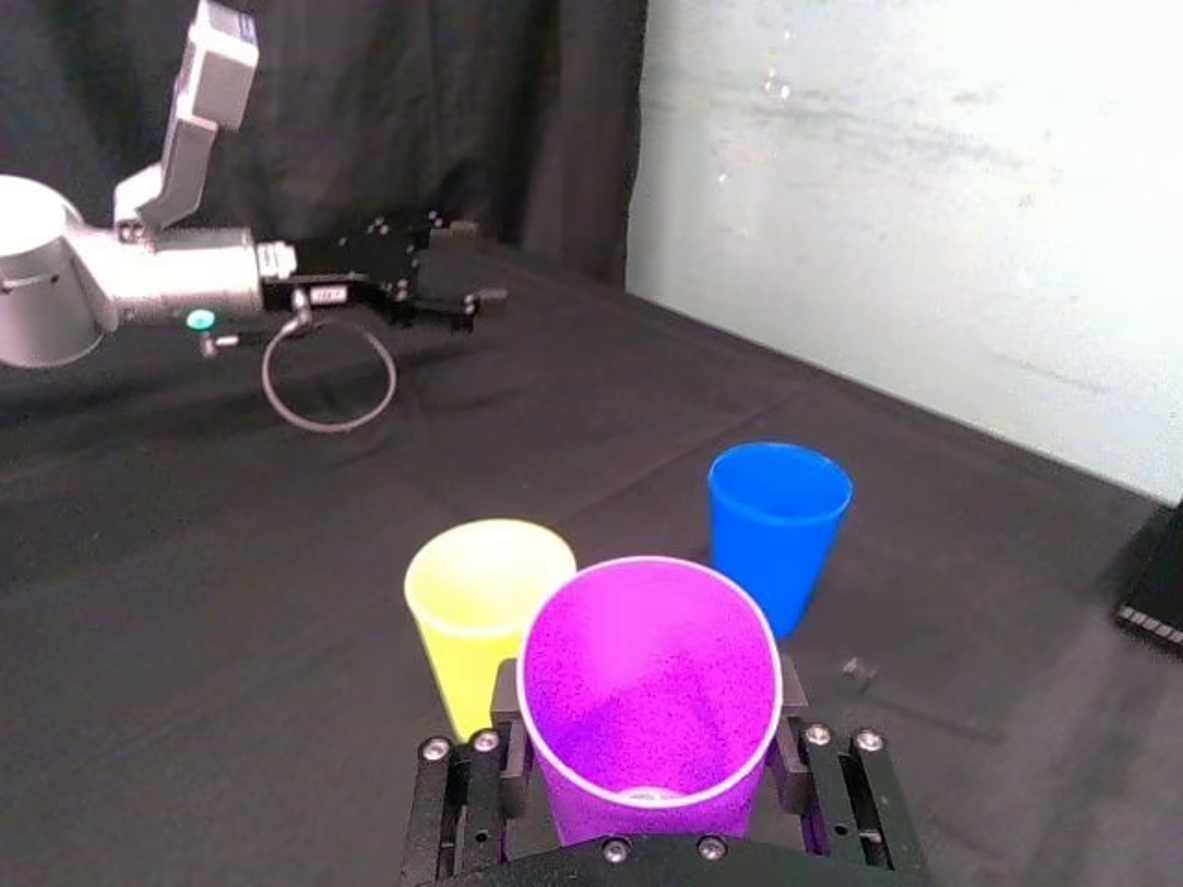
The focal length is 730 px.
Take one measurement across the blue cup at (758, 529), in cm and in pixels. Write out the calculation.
Actual size ≈ 5.4 cm
Edges: (712, 510), (825, 556)
Apparent size = √((825 − 712)² + (556 − 510)²) = 122 px
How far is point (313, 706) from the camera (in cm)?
32.1
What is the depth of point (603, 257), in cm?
98.4
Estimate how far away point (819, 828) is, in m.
0.143
